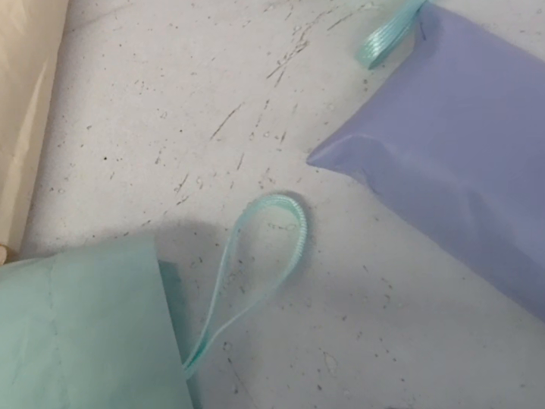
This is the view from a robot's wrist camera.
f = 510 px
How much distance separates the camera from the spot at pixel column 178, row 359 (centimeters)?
17.0 centimeters.

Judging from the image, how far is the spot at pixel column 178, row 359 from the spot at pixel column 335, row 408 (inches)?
2.4 inches.

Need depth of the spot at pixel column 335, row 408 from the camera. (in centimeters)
19.7 centimeters.

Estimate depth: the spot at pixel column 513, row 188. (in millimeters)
183 millimeters.

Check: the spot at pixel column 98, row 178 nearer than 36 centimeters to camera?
Yep.

